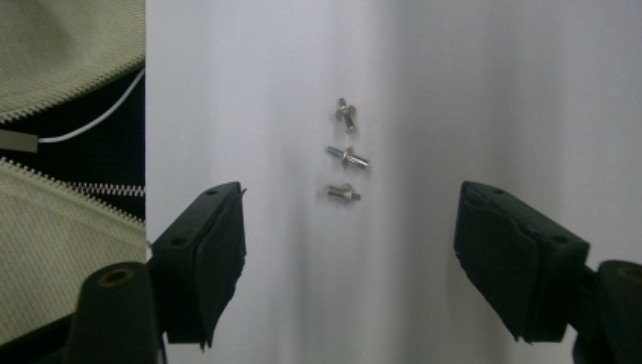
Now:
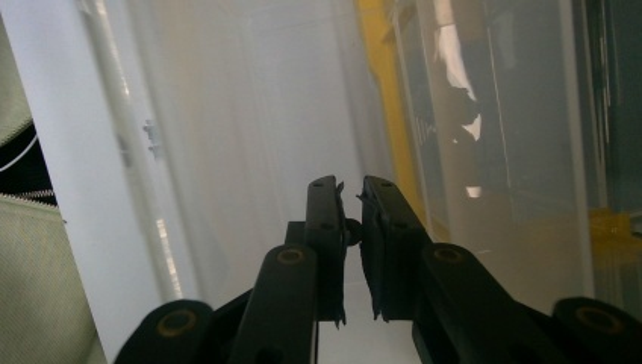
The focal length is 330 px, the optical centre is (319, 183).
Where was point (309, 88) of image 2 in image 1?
[622, 103]
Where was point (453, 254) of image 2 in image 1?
on the gripper
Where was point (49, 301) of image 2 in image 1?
out of view
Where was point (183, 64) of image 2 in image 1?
[427, 24]
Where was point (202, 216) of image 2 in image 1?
[395, 280]
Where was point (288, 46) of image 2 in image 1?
[604, 29]
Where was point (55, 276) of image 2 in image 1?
hidden
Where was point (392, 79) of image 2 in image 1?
out of view
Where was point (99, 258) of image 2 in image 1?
hidden
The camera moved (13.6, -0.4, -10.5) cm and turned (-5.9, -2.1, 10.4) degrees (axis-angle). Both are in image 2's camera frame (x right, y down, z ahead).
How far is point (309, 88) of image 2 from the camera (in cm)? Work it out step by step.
Match in image 1: (622, 103)
Lens distortion: small
With the camera's turn undone = (622, 103) rotated by (5.9, 2.1, -10.4) degrees = (634, 3)
Disparity in x = 634 - 309 = 325 px
Pixels from centre = 634 - 319 = 315 px
Depth = (focal length * move right - pixels from centre * move ahead) / disparity = (330 * 13.6 - 315 * (-10.5)) / 325 = (4488 - (-3307.5)) / 325 = 7795.5 / 325 = 24.0 cm
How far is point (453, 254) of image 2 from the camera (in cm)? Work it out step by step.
Match in image 1: it moves with the camera, so can't triangulate
Depth ~ 7.3 cm
